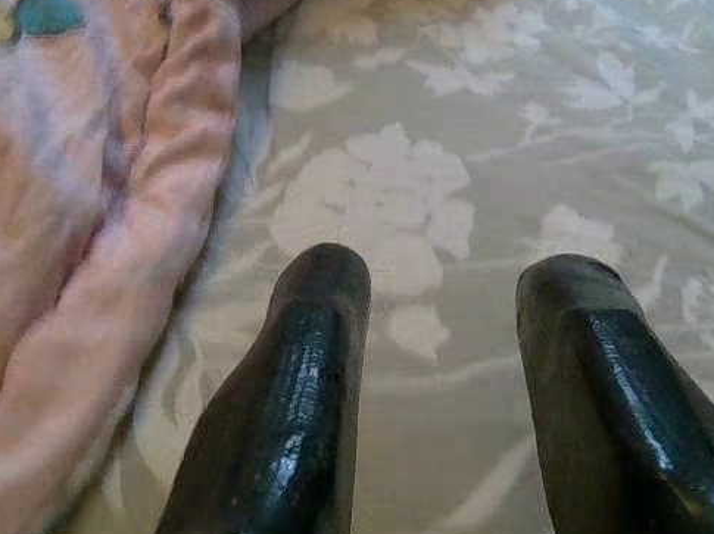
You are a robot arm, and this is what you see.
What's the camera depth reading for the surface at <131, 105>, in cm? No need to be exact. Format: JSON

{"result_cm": 28}

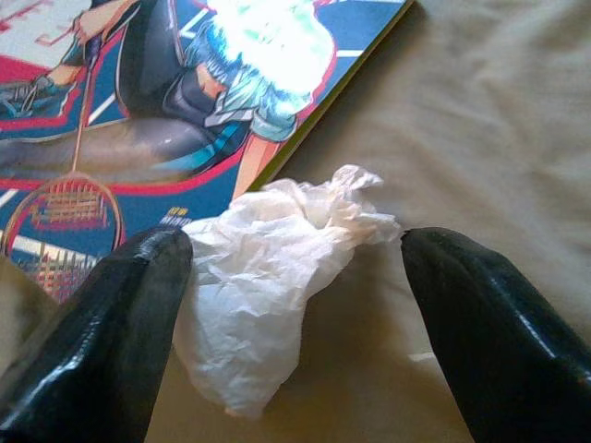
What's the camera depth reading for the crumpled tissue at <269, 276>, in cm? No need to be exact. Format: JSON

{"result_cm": 9}

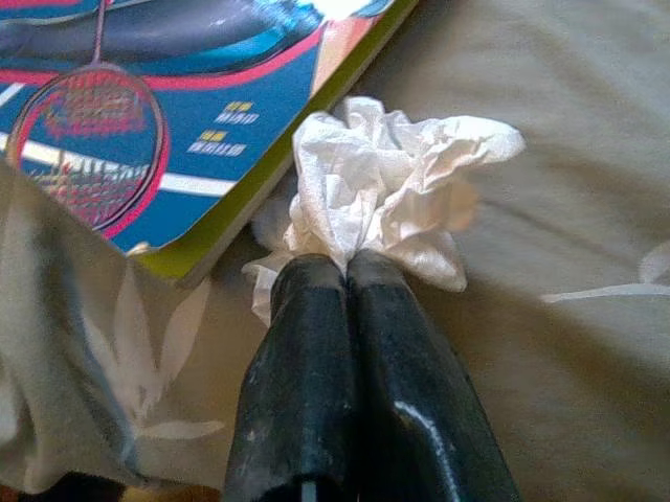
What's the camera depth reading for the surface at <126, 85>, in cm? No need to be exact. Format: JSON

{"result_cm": 10}

